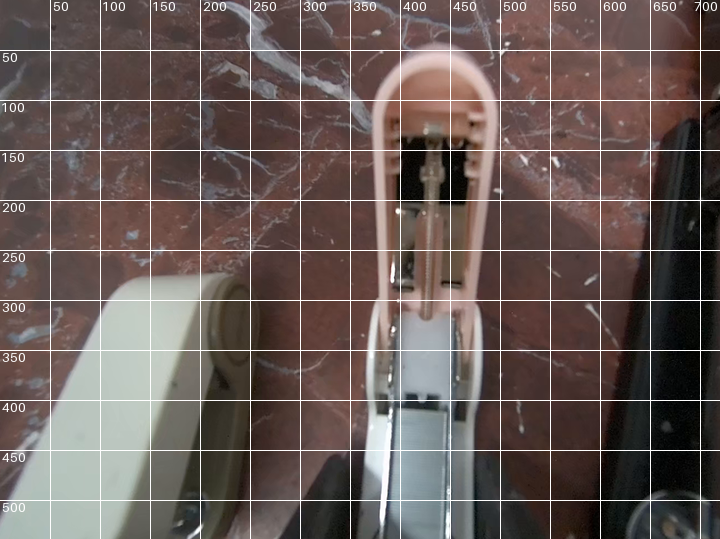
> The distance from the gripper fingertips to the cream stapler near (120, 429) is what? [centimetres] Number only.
6.2
